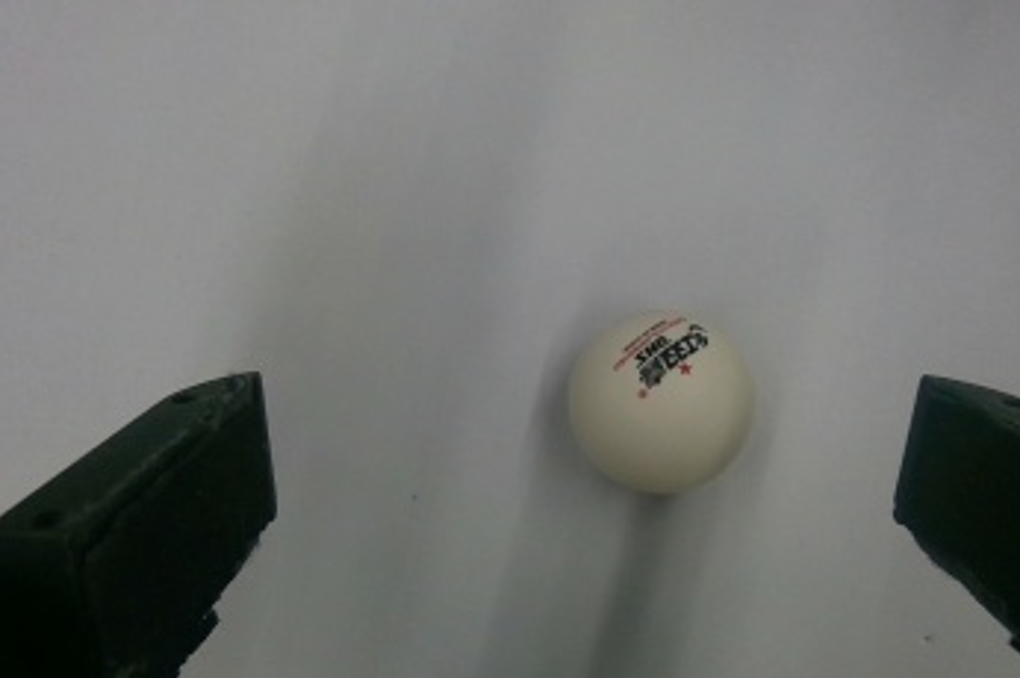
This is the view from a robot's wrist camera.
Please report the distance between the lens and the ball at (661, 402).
~12.6 cm
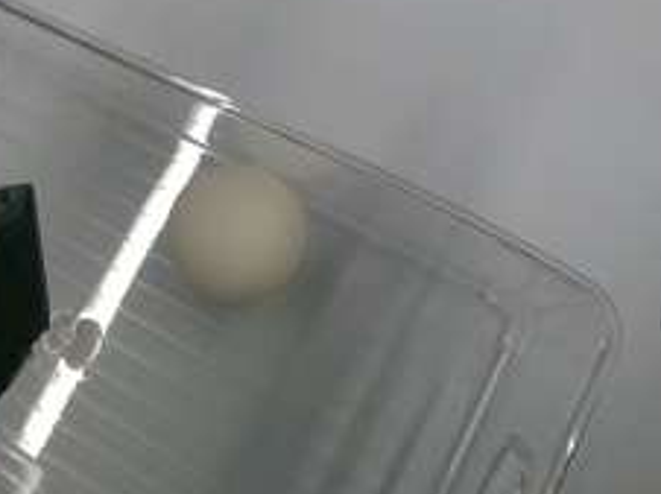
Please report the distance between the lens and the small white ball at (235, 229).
~18.2 cm
